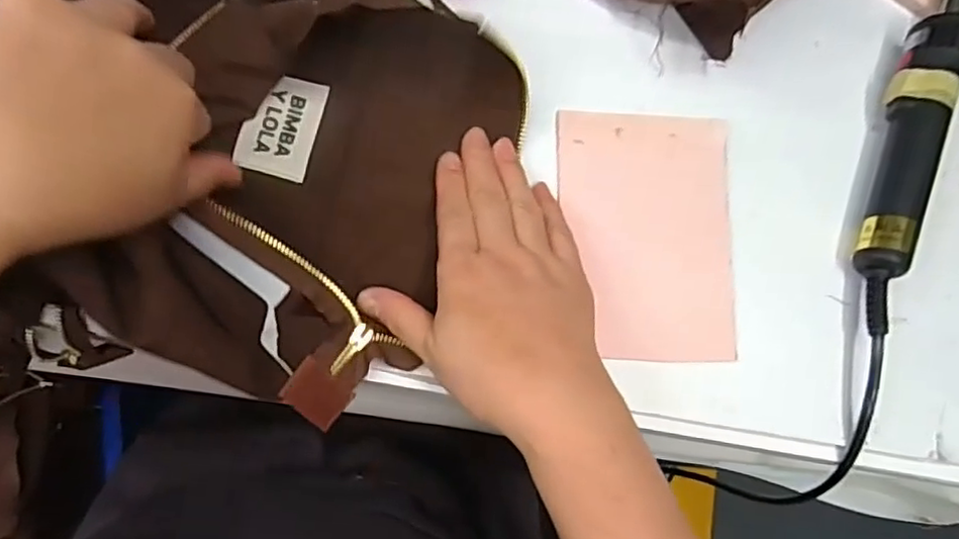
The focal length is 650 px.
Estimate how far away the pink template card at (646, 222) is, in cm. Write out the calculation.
Endpoints: (641, 115), (653, 363)
Real size ≈ 14.6 cm
Size in the image = √((653 - 641)² + (363 - 115)²) = 248 px
Depth = focal length · real size / size in the image = 650 · 14.6 / 248 = 38.3 cm
